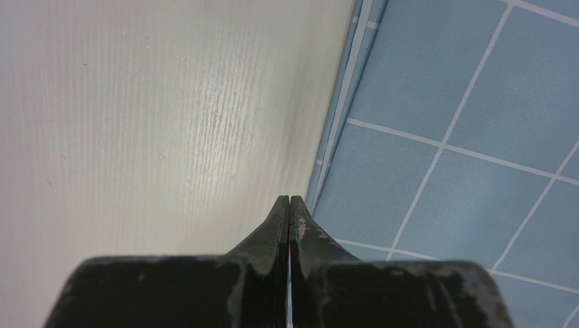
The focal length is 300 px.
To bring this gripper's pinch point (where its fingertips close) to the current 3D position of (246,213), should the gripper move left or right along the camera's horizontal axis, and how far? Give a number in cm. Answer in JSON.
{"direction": "left", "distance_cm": 3.0}

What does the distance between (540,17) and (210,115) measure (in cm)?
18.9

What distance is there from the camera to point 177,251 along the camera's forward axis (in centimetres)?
21.1

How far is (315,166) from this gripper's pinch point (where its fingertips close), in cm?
4.3

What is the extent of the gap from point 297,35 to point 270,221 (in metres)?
0.103

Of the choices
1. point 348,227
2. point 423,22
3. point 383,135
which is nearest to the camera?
point 423,22

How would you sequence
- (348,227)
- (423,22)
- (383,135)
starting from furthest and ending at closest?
(348,227) > (383,135) > (423,22)

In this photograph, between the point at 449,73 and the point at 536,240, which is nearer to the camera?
the point at 449,73

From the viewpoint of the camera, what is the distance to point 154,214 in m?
0.199

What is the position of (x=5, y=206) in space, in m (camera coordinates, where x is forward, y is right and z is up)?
(0.195, -0.192, -0.028)

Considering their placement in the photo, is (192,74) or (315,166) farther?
(315,166)

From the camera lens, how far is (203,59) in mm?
161

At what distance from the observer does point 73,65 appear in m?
0.162

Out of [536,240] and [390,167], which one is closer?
[390,167]

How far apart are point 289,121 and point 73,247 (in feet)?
0.588

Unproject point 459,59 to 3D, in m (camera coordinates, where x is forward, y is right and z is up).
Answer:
(0.162, 0.091, 0.059)

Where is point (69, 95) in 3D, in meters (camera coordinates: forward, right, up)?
(0.168, -0.129, 0.040)

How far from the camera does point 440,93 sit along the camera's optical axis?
16.9 centimetres

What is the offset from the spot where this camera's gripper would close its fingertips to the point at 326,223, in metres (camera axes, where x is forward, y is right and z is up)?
(0.051, 0.024, -0.021)

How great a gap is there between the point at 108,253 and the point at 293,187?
5.66 inches

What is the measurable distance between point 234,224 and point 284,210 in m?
0.095

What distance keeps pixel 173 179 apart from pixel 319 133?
0.320ft

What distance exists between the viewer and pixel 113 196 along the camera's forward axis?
0.634 feet

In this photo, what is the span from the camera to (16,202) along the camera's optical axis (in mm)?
194

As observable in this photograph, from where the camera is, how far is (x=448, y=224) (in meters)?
0.202

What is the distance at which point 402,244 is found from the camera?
0.208m

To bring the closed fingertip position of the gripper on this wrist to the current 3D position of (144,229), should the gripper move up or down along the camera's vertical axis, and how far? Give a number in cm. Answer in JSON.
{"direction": "down", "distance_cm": 2.6}
